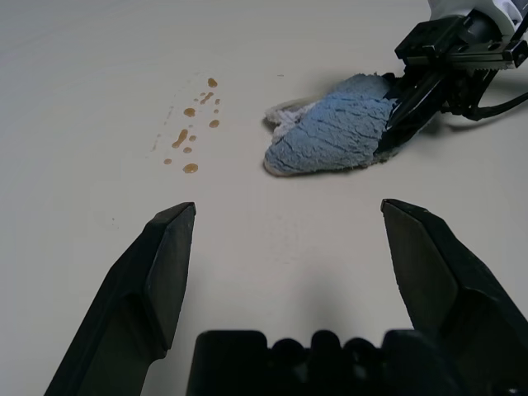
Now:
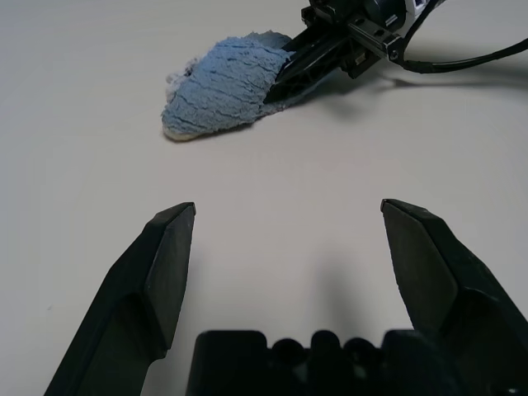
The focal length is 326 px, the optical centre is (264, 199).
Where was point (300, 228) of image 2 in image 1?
[268, 271]
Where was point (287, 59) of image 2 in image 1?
moved
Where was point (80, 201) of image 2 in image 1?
[36, 270]
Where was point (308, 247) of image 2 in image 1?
[277, 290]
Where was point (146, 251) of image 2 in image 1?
on the gripper
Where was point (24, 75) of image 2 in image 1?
out of view
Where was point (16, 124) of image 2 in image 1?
out of view
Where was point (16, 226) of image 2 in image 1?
out of view
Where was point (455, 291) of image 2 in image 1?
on the gripper
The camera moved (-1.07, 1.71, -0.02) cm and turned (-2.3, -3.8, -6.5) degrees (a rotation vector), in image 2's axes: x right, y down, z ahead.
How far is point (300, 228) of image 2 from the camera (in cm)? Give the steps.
In image 1: (268, 271)
Lens distortion: small
With the camera's turn undone = (268, 271) rotated by (2.3, 3.8, 6.5) degrees = (282, 259)
Parallax in y = 259 − 228 = 31 px
Pixels from centre = 259 − 199 = 60 px
Depth = (focal length × move down − pixels from centre × move ahead) ÷ parallax = (326 × 1.71 − 60 × (-0.02)) ÷ 31 = (557.46 − (-1.2)) ÷ 31 = 558.66 ÷ 31 = 18.0 cm
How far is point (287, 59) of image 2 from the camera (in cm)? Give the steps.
In image 1: it moved, so can't triangulate
Estimated depth ≈ 24.3 cm
